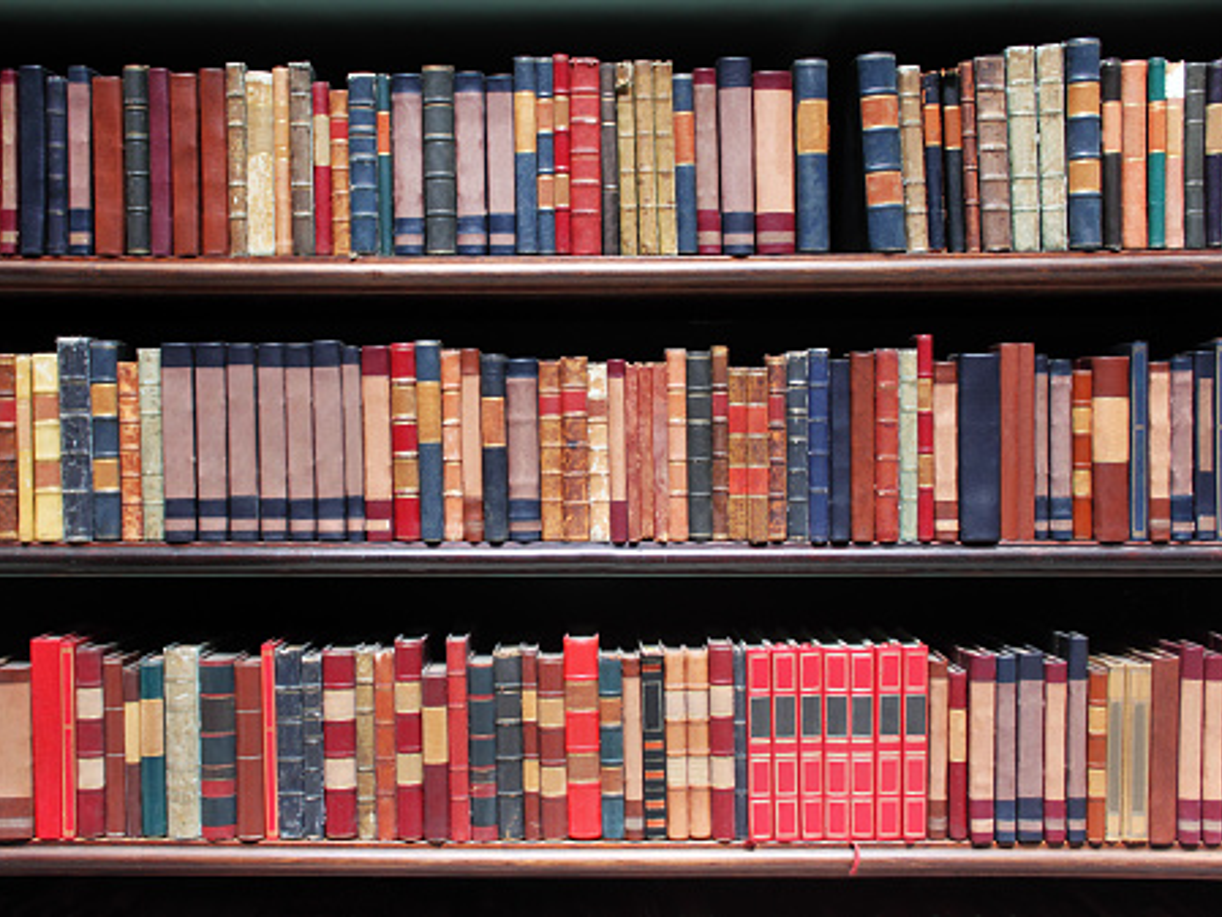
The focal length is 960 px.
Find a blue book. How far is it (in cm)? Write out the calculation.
Location: (1084, 142)
Edge pixels: (1081, 39), (1084, 248)
Span in the image = sqrt((1084 - 1081)^2 + (248 - 39)^2) = 209 px
Physical span: about 24.2 cm
Depth = focal length * physical span / span in the image = 960 * 24.2 / 209 = 111.2 cm
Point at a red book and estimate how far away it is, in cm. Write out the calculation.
Location: (458, 736)
Edge pixels: (455, 635), (461, 842)
Span in the image = sqrt((461 - 455)^2 + (842 - 635)^2) = 207 px
Physical span: about 24.7 cm
Depth = focal length * physical span / span in the image = 960 * 24.7 / 207 = 114.6 cm
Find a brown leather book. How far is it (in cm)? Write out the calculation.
Location: (992, 153)
Edge pixels: (989, 55), (997, 248)
Span in the image = sqrt((997 - 989)^2 + (248 - 55)^2) = 193 px
Physical span: about 22.5 cm
Depth = focal length * physical span / span in the image = 960 * 22.5 / 193 = 111.9 cm
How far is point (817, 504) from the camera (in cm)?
113.3
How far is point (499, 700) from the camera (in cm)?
115.2
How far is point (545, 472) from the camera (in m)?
1.141
